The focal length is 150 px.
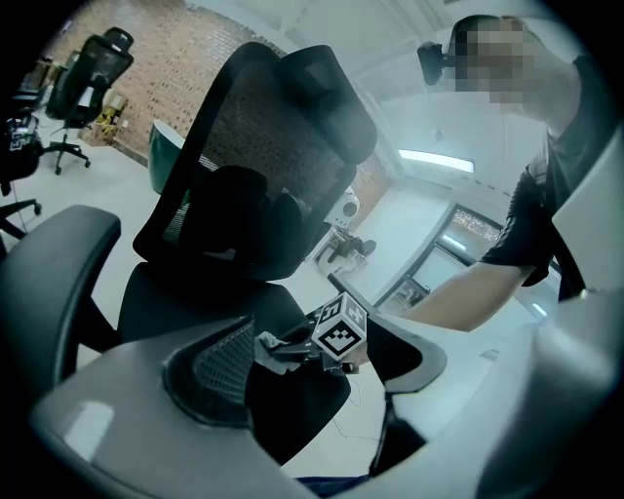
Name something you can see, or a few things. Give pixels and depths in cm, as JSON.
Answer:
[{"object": "cloth", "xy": [263, 355], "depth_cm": 24.7}, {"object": "seat", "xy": [195, 292], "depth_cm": 30.1}]

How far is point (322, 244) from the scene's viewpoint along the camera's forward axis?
251.7 cm

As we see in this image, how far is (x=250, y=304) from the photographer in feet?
1.276

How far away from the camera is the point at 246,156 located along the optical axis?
0.273m

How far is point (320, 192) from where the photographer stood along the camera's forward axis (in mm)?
460

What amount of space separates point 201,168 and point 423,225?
2908mm

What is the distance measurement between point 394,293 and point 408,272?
460mm

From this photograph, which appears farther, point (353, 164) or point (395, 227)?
point (395, 227)

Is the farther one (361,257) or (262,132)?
(361,257)

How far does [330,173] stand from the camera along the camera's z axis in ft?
1.472

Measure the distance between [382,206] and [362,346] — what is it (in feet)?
10.615

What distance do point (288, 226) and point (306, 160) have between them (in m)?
0.199

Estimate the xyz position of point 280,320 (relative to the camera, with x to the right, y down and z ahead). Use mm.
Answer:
(-95, 213, 404)

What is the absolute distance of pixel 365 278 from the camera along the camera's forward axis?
263.0 centimetres

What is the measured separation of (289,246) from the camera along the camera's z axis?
472 millimetres

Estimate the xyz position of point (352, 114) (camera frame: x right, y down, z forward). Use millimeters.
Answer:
(114, -383, 329)

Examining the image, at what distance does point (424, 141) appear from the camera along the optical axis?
1.691 m

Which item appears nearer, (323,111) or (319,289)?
(323,111)
